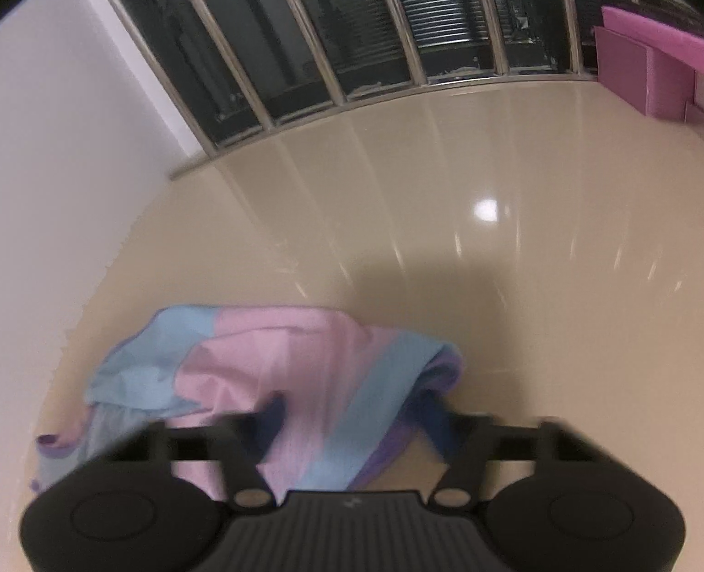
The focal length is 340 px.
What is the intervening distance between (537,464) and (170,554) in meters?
0.072

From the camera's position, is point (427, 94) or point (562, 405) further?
point (427, 94)

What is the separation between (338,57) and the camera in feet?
1.587

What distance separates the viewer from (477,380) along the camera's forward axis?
0.169 meters

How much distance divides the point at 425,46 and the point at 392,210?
1.212ft

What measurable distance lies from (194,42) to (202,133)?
7.58 inches

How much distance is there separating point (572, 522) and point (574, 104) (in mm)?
482

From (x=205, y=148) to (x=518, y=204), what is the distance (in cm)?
59.9

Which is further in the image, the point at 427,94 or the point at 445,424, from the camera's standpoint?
the point at 427,94

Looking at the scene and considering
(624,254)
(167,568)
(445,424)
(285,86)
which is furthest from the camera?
(285,86)

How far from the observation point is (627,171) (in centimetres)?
22.8

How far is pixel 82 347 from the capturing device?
0.361 metres

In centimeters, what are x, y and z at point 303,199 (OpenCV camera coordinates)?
(-5.1, -9.3, 35.9)

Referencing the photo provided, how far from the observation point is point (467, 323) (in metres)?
0.194

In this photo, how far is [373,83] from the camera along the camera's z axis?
0.506m

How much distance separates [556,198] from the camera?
0.236 meters

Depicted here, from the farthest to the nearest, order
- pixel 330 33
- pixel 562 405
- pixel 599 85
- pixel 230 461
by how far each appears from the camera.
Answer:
pixel 330 33
pixel 599 85
pixel 562 405
pixel 230 461

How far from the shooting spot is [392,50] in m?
0.462

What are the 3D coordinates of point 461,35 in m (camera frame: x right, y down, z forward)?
(0.171, -0.407, 0.421)

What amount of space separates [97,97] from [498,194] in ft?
2.144

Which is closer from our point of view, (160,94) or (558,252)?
(558,252)

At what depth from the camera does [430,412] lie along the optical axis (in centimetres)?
10.7

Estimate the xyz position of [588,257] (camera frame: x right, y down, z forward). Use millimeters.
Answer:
(158, -23, 191)
